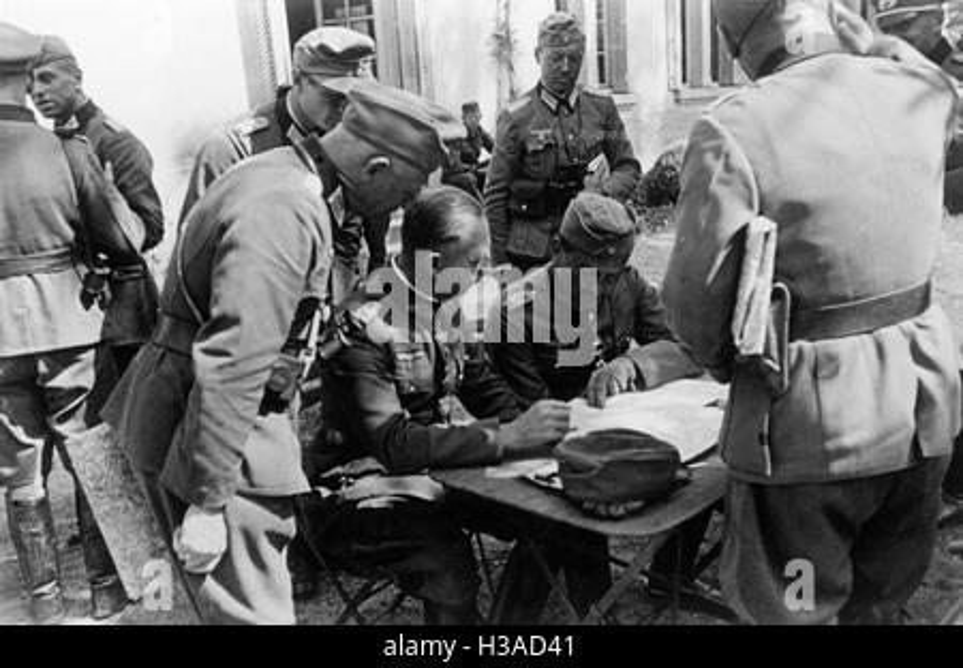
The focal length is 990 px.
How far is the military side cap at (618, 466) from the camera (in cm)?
235.7
